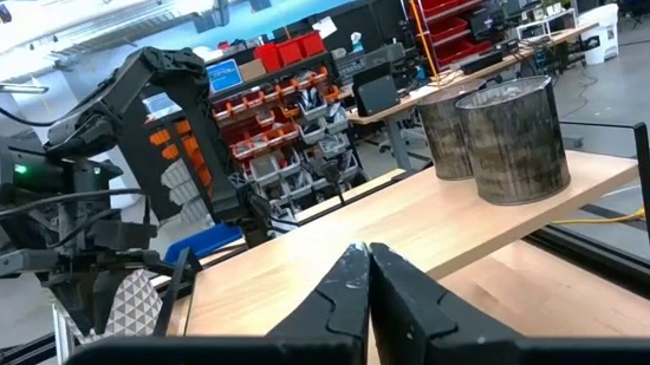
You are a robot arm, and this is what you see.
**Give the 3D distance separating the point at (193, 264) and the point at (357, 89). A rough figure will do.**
7 feet

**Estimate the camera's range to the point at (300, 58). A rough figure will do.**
7 feet

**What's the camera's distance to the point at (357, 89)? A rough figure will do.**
8 feet

